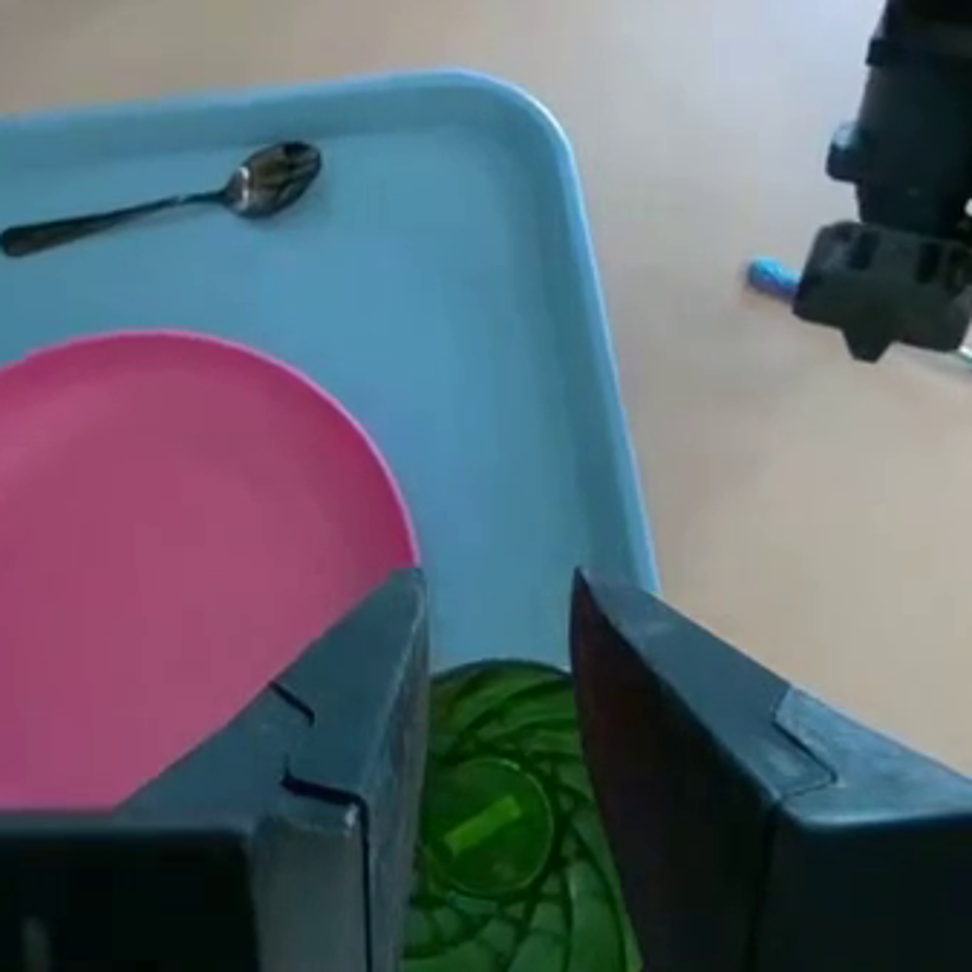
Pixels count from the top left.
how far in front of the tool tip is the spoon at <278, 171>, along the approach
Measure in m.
Roughly 0.412 m.
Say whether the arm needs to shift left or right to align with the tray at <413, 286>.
Left for the tray at <413, 286>.
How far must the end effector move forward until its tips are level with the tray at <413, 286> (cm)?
37.5 cm more.
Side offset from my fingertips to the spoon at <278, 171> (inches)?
Just about 3.5 in to the left.
